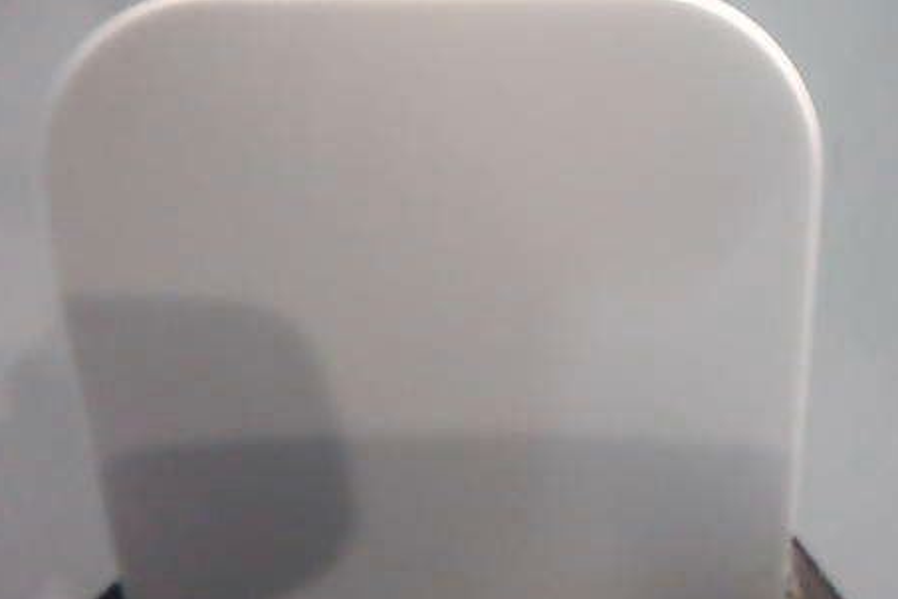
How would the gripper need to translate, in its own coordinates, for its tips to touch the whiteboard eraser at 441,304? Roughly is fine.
0 centimetres to the left, then 3 centimetres up, then 0 centimetres forward

